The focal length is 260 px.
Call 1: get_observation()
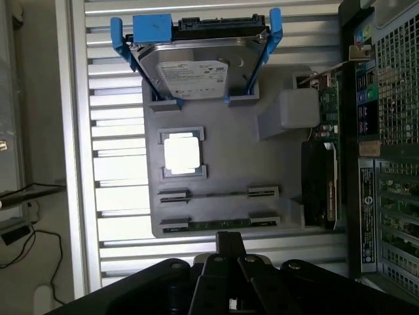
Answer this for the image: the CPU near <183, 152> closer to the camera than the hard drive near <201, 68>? no
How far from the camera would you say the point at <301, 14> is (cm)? 32.9 centimetres
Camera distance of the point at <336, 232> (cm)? 33.4 centimetres
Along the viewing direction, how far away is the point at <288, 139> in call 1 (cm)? 32.5 centimetres
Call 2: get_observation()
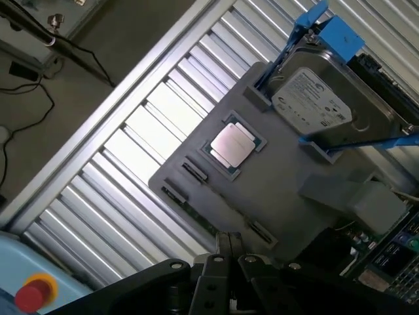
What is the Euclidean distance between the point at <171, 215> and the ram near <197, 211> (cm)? 3.4 centimetres
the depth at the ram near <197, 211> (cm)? 31.4 centimetres
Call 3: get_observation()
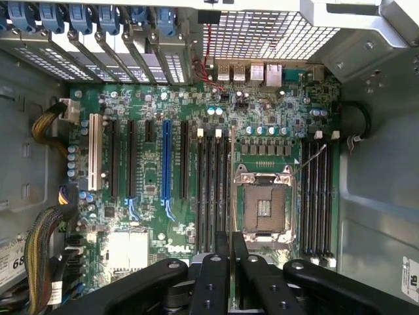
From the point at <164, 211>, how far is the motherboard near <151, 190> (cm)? 2.9 centimetres
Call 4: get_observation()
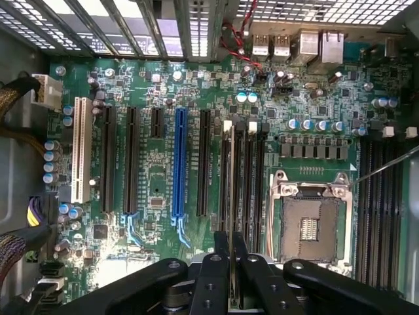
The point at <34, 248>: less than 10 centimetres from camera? no
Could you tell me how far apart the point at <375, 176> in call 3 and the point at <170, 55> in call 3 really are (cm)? 22.4 centimetres
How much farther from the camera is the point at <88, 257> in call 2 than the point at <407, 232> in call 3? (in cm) 11.4 centimetres
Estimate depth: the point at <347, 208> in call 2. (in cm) 19.3 centimetres
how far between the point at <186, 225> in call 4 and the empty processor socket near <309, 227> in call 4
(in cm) 10.8 centimetres
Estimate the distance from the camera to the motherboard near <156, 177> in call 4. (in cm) 22.3 centimetres
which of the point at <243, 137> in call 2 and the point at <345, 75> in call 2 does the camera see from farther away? the point at <243, 137> in call 2
